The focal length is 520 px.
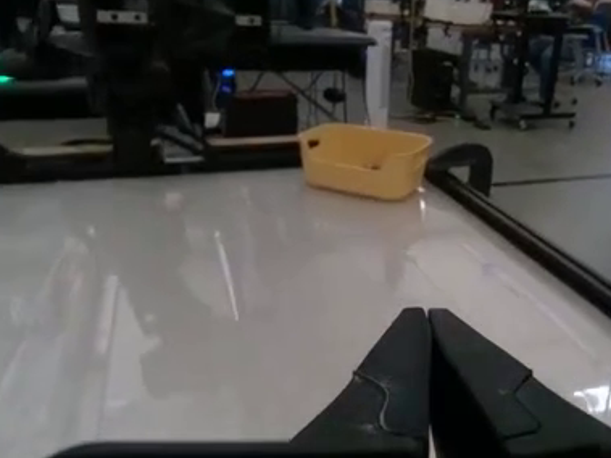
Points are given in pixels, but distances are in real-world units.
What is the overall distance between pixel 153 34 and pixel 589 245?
2.446 m

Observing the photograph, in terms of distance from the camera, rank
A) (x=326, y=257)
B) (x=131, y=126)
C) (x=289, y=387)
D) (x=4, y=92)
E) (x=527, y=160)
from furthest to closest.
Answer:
(x=527, y=160), (x=4, y=92), (x=131, y=126), (x=326, y=257), (x=289, y=387)

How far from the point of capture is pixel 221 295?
16.84 inches

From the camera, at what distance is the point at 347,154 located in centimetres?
70.1

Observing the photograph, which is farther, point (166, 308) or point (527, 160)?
point (527, 160)

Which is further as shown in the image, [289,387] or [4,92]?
[4,92]

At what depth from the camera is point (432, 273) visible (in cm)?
45.3

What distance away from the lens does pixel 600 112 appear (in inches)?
192.63

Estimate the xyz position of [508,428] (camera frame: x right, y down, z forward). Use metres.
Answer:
(0.024, 0.023, 0.058)

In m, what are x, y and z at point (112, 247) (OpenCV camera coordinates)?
(-0.177, 0.018, 0.512)

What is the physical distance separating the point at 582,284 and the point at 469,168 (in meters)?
0.307

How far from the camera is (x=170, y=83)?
671 millimetres

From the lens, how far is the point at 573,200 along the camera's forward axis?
2950mm

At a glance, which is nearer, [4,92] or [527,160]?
[4,92]

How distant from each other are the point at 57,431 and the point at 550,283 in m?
0.377

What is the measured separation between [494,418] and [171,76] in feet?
2.204

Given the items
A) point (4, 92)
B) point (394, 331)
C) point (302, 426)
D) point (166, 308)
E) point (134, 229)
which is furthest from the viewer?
point (4, 92)

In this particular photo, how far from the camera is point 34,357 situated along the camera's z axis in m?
0.362

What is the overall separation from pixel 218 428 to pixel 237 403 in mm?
21

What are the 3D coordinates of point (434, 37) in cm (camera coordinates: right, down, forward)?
(131.1, -192.6, 520.0)

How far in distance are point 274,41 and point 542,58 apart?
4313mm

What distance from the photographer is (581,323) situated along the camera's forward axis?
0.375 meters

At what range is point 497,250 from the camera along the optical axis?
0.490 metres
